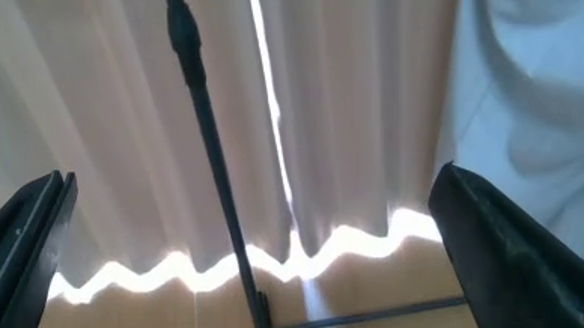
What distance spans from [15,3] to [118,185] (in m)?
0.428

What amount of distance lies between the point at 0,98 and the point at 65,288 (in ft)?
1.921

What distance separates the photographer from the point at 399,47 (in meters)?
0.958

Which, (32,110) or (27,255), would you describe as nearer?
(27,255)

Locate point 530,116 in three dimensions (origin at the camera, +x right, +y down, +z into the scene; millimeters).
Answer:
(357, -70, 821)

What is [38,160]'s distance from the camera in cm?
97.6

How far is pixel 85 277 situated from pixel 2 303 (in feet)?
4.048

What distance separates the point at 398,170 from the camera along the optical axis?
1.155 m

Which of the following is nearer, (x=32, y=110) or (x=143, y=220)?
(x=32, y=110)

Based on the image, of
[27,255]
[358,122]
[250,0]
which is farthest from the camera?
[358,122]

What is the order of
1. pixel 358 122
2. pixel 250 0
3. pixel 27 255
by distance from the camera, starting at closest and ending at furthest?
pixel 27 255 → pixel 250 0 → pixel 358 122

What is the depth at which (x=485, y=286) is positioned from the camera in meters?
0.150

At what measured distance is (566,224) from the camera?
855 millimetres

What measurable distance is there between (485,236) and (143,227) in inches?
42.94

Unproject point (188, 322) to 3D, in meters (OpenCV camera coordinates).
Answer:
(-0.256, 0.391, 1.157)

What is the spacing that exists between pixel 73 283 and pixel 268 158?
63.8 centimetres

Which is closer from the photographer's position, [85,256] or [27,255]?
[27,255]

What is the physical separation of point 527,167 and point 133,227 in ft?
2.688

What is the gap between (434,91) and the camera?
1035 mm

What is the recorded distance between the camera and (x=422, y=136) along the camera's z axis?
110.9 centimetres

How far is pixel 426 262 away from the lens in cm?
122.8

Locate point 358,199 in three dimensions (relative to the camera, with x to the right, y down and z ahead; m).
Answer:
(0.148, 0.084, 1.182)

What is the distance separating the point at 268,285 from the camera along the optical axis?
4.009 feet
